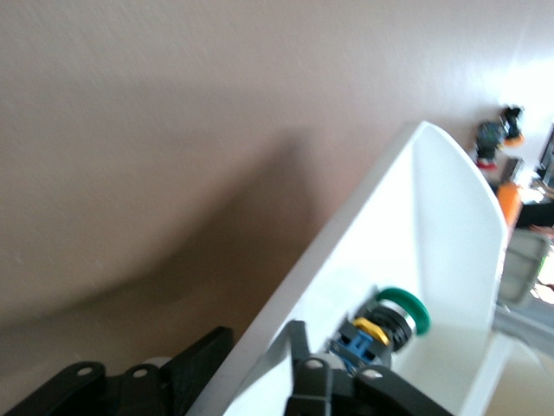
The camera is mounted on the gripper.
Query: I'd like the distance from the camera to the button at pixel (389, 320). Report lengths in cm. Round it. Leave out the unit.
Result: 22
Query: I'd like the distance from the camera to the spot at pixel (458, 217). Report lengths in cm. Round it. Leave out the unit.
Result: 25
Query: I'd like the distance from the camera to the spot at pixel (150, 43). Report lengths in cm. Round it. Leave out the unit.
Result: 15
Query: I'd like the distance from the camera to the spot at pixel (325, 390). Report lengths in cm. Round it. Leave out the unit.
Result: 10
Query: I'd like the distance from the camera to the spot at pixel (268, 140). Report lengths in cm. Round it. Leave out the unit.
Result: 22
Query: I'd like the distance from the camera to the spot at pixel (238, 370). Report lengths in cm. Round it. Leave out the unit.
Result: 12
